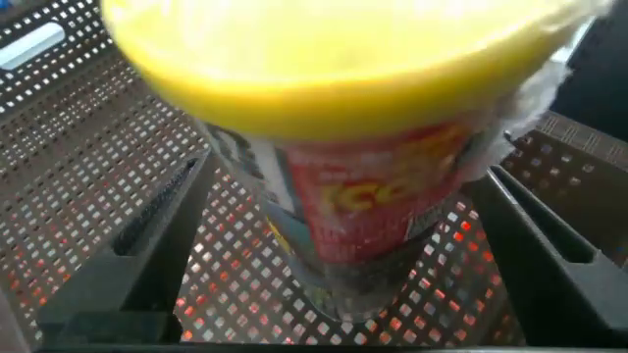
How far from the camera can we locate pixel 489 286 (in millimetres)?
197

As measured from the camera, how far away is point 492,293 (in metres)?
0.196

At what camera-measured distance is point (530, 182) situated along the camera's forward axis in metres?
0.185
